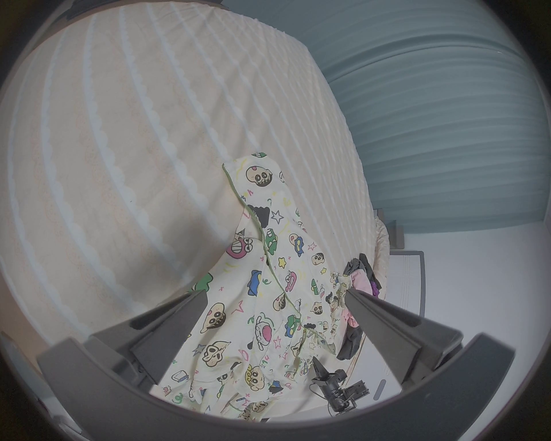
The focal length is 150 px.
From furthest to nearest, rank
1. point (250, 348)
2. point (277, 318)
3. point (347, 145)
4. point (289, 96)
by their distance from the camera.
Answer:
1. point (347, 145)
2. point (289, 96)
3. point (277, 318)
4. point (250, 348)

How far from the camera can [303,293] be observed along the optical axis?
33.3 cm

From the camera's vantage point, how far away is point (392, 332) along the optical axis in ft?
0.143

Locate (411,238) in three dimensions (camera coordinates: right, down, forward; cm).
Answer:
(153.0, 20.1, 129.4)

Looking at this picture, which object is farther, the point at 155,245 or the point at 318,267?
the point at 318,267

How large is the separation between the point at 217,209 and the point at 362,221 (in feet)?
2.699

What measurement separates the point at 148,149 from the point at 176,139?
0.133ft

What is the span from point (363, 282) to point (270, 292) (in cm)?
51.6

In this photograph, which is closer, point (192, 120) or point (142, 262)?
point (142, 262)

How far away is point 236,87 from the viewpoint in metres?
0.242

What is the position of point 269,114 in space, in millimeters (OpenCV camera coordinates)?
(-12, -248, 305)

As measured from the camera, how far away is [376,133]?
97.9 cm

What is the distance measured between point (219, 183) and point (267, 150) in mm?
136

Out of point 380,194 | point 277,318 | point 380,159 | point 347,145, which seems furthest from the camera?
point 380,194

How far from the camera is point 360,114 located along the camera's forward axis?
0.963 metres

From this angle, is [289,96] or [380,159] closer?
[289,96]

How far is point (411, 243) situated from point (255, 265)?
1834 mm

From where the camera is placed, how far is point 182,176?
0.176m

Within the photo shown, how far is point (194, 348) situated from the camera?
15.5 cm

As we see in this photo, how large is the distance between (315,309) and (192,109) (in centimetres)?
49.4

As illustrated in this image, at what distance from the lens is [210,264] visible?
0.642 ft

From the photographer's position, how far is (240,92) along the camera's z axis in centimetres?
24.8

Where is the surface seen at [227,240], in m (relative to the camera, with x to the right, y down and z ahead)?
(-0.071, 0.030, 0.219)
